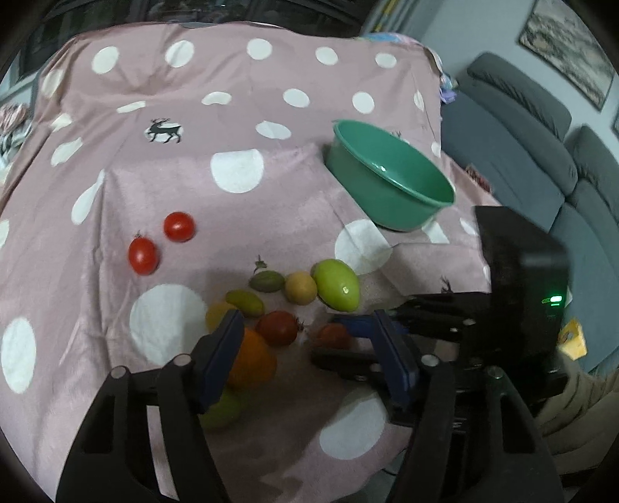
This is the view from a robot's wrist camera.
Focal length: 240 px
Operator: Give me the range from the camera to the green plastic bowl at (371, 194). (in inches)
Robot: approx. 10.4 in
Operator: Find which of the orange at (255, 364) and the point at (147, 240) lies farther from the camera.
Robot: the point at (147, 240)
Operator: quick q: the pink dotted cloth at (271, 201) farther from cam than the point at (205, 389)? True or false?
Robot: true
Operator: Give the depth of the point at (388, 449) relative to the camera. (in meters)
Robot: approx. 0.140 m
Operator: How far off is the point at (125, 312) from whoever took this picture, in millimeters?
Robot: approx. 135 mm
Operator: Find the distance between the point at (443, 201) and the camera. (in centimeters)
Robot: approx. 31.8 cm
